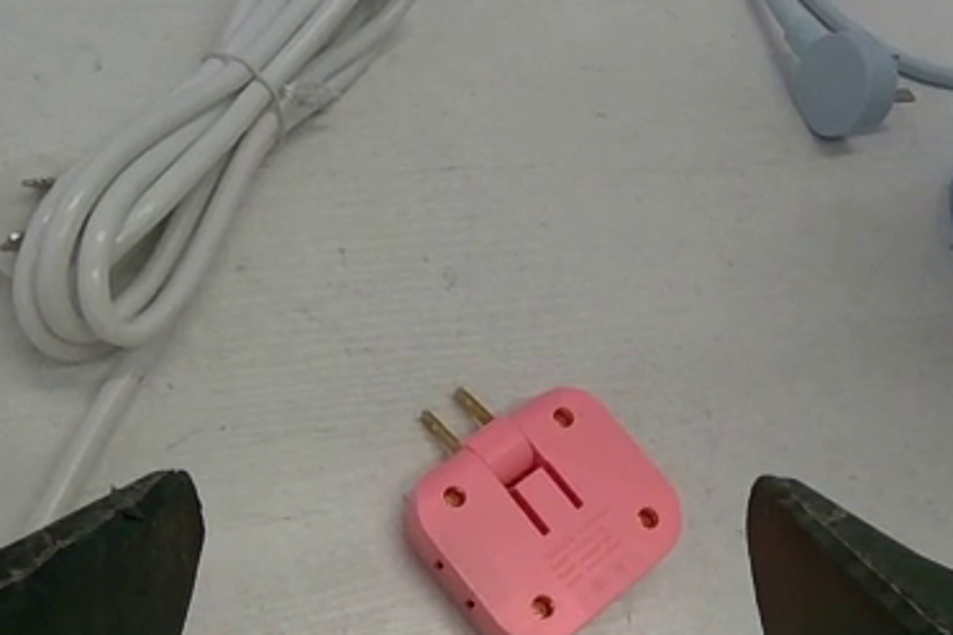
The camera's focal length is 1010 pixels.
Q1. If the gripper wants to line up with the pink adapter near 544,515, which way should it move laterally?
A1. Right.

Q2. Would the gripper's fingertips pass the pink adapter near 544,515 on a forward move of 6 in? (Y/N)
A2. Y.

